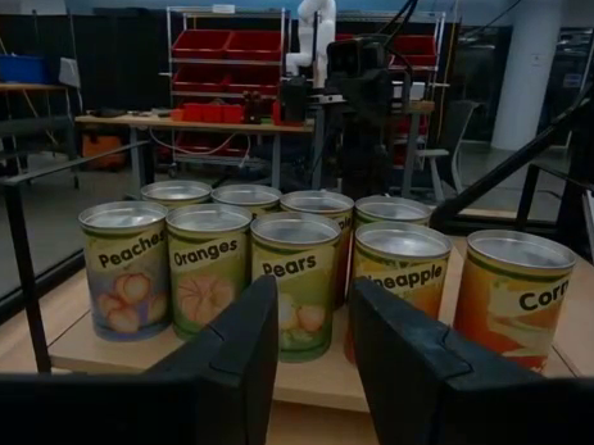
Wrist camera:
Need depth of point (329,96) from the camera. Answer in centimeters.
around 59.1 centimeters

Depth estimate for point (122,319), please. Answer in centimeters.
around 33.1 centimeters

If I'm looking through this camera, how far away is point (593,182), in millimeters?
around 714 millimeters

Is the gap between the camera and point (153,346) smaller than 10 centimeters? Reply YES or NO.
NO

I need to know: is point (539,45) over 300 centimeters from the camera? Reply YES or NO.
YES

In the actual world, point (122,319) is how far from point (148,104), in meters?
around 4.674 meters

